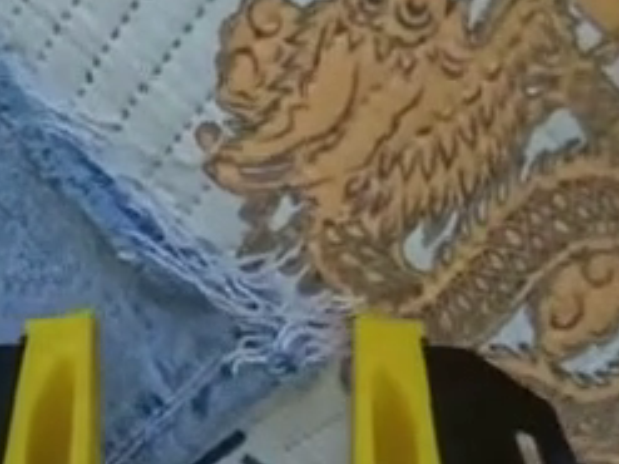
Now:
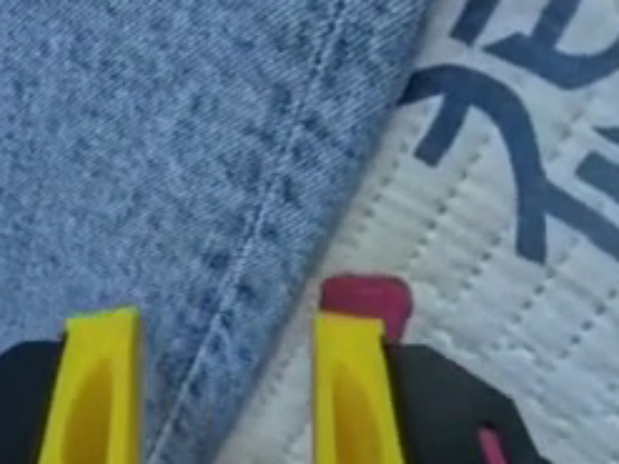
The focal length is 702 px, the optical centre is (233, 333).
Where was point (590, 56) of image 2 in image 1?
out of view
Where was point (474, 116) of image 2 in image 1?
out of view
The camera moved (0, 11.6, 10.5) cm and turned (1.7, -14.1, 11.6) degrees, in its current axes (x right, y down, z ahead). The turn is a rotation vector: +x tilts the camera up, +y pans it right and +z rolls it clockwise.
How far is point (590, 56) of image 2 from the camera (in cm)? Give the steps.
In image 1: out of view, so can't triangulate
Estimated depth ≈ 11.3 cm
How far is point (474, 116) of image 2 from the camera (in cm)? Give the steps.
In image 1: out of view, so can't triangulate
Estimated depth ≈ 12.7 cm
